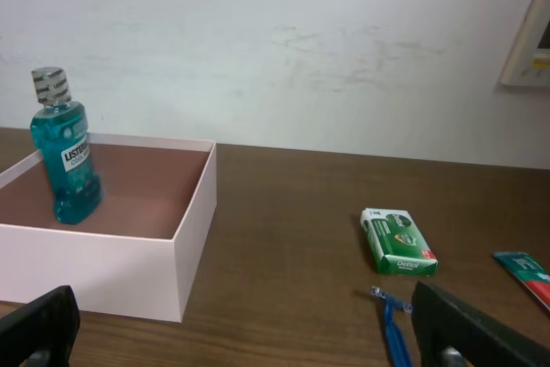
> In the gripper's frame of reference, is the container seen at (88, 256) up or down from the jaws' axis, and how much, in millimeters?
down: 86 millimeters
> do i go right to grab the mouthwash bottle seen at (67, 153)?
no
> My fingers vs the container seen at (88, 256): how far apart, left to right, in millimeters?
left: 115 millimeters
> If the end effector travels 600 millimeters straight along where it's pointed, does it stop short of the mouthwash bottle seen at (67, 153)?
no
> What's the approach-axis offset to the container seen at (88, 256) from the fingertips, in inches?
around 5.3 inches
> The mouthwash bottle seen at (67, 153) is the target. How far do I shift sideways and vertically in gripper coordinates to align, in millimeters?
left: 183 millimeters / down: 47 millimeters
